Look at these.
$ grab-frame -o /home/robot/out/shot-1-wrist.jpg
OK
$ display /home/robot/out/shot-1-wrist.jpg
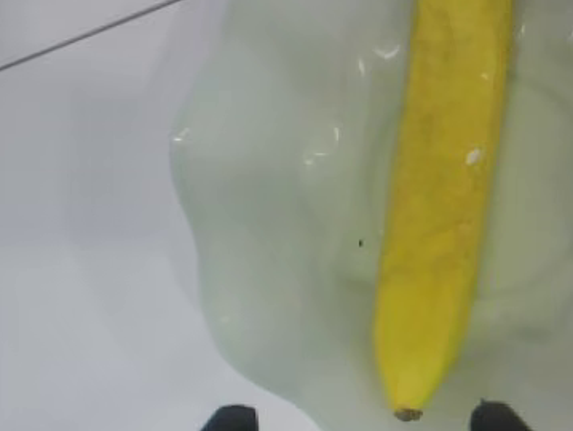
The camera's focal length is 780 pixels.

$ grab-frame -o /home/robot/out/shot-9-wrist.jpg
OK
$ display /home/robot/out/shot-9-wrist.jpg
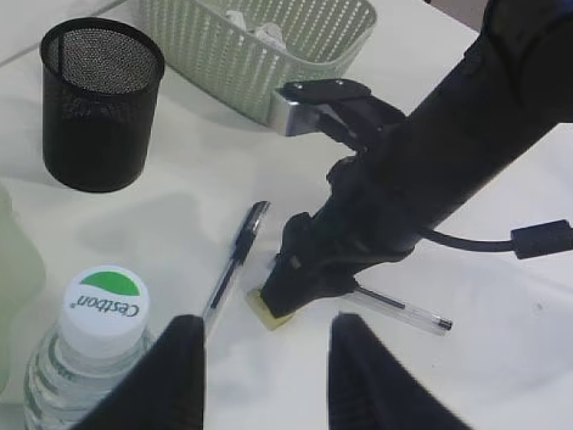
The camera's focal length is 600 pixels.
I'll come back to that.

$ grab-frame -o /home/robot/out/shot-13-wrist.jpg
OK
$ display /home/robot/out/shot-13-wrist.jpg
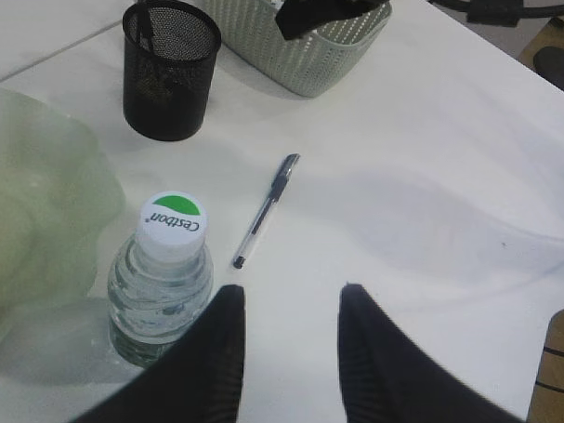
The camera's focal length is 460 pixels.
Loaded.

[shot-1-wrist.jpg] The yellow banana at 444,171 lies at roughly 28.2 cm from the camera.
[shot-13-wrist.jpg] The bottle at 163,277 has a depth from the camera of 22.9 cm.
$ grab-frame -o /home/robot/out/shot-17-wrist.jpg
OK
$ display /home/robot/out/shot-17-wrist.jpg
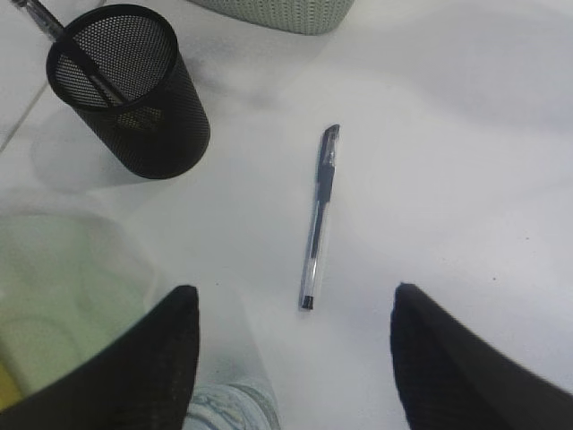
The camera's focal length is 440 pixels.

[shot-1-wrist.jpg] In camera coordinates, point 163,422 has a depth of 34.0 cm.
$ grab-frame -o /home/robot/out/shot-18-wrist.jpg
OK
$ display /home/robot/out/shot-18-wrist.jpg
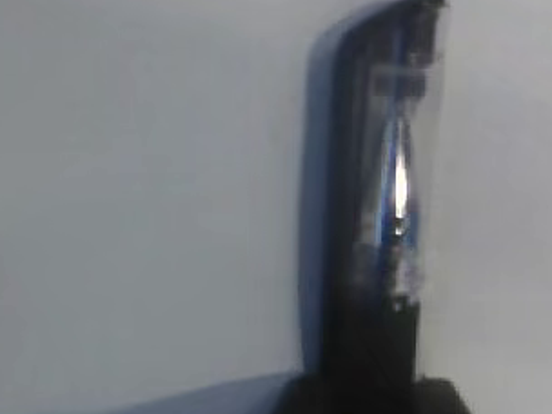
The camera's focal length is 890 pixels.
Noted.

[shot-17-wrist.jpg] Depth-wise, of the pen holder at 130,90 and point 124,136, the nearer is point 124,136.
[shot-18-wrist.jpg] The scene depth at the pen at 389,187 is 10.8 cm.
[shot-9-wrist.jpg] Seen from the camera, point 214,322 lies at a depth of 42.9 cm.
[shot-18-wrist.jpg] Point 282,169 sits 11.2 cm from the camera.
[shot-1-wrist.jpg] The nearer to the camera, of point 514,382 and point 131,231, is point 514,382.
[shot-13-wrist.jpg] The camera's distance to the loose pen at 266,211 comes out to 44.7 cm.
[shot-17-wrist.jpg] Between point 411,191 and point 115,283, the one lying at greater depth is point 411,191.
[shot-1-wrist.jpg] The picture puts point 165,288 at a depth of 34.5 cm.
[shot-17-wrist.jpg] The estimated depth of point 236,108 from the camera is 38.4 cm.
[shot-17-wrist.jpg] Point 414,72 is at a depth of 39.0 cm.
